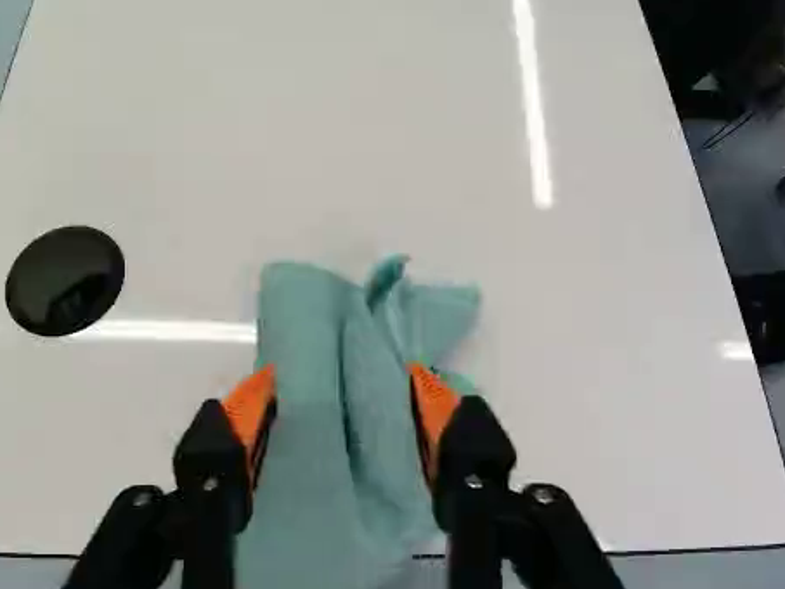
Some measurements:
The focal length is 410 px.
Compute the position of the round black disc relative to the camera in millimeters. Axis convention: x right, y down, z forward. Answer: (-203, -18, 306)
